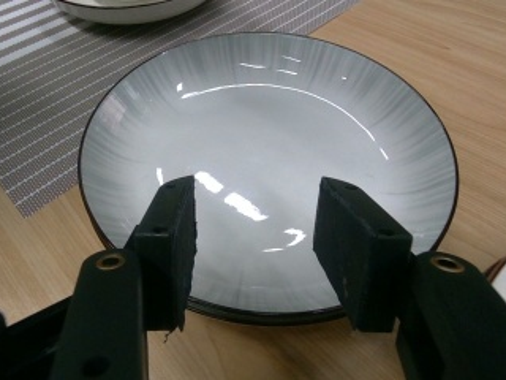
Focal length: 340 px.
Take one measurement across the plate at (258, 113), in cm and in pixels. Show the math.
Physical size ≈ 16.7 cm
Opposite edges: (79, 178), (456, 178)
Size in the image = 456 - 79 = 377 px
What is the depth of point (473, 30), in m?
0.289
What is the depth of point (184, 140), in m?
0.204
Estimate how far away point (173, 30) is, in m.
0.300
